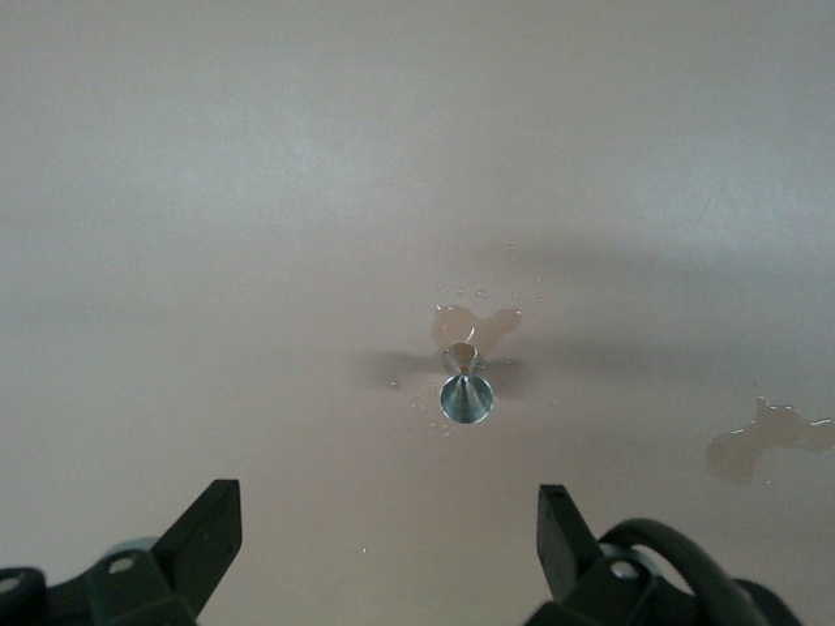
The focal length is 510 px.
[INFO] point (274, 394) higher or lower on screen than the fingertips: Higher.
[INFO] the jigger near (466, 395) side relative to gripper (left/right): Right.
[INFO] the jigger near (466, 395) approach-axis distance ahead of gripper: 29.0 cm.
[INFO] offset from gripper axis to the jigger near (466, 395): 5.0 cm to the right / 3.3 cm down.
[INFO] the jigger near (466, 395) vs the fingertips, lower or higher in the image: Higher.
